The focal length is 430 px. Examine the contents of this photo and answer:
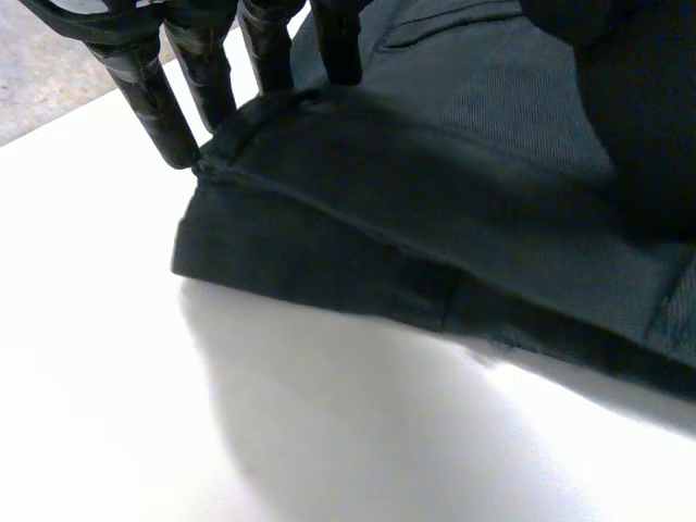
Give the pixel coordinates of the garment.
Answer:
(435, 208)

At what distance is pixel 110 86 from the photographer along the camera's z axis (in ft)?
1.74

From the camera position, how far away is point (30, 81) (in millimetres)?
486

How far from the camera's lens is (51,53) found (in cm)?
48.7

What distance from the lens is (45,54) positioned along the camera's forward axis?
48.4cm

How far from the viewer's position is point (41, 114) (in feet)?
1.65
